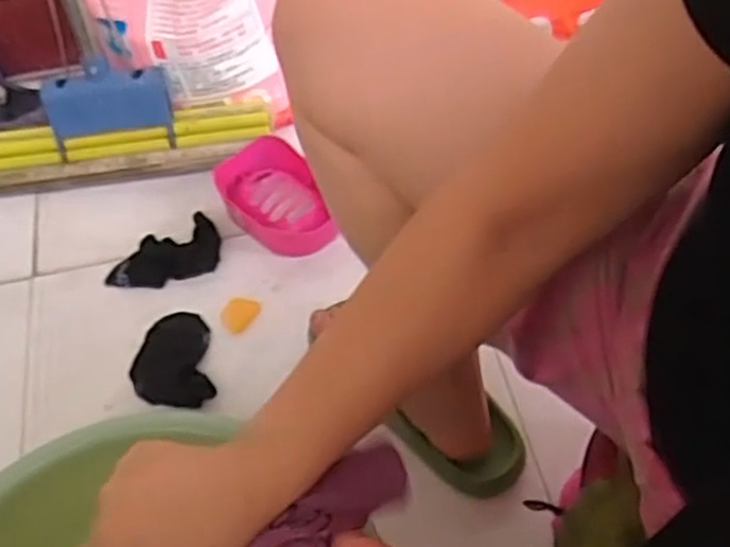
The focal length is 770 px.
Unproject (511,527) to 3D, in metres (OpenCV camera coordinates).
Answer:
(0.130, 0.225, 0.681)

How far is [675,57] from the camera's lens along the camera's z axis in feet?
0.954

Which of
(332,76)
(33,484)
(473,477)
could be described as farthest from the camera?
(473,477)

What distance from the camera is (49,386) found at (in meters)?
0.789

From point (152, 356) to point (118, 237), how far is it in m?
0.192

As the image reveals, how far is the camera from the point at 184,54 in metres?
0.875

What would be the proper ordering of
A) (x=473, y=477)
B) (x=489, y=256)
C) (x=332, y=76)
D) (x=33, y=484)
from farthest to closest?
(x=473, y=477)
(x=33, y=484)
(x=332, y=76)
(x=489, y=256)

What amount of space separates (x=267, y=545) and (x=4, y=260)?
0.633m

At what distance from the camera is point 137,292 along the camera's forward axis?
85.7cm

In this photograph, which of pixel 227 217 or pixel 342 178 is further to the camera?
pixel 227 217

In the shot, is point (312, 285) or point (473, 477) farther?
point (312, 285)

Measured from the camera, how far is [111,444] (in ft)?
2.071

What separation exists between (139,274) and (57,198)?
0.170 meters

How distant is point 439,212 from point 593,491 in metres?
0.284

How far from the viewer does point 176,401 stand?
769 millimetres

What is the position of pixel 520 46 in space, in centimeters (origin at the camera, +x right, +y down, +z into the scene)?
(10.6, -15.5, 52.6)

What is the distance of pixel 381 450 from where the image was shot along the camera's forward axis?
439mm

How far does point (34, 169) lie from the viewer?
924 millimetres

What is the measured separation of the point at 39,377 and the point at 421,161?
1.615ft

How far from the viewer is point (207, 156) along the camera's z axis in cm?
93.7

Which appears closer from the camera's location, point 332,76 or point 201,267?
point 332,76

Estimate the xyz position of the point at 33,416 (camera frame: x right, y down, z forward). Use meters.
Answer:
(-0.332, 0.143, 0.772)

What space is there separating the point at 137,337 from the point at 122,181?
231mm
